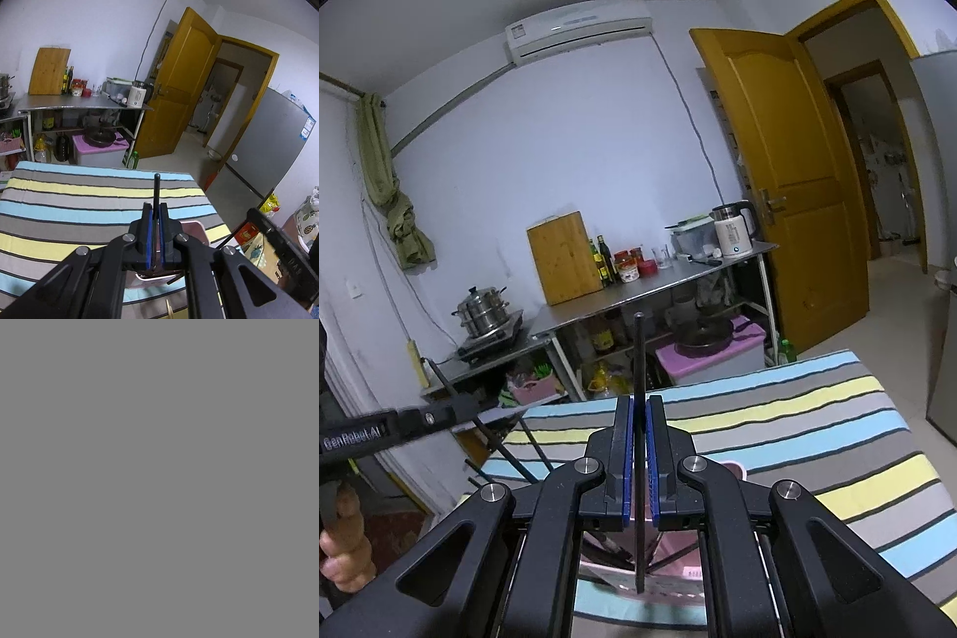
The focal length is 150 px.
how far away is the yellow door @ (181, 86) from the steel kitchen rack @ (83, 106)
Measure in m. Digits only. 1.13
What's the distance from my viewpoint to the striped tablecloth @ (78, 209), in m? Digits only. 0.35
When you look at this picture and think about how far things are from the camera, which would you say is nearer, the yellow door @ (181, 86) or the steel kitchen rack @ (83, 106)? steel kitchen rack
